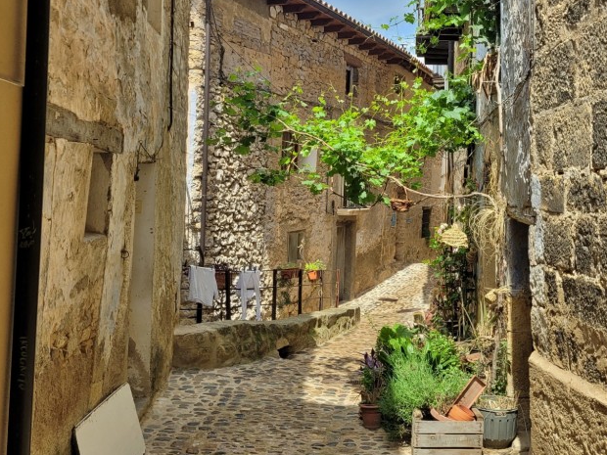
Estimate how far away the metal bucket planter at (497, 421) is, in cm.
514.1
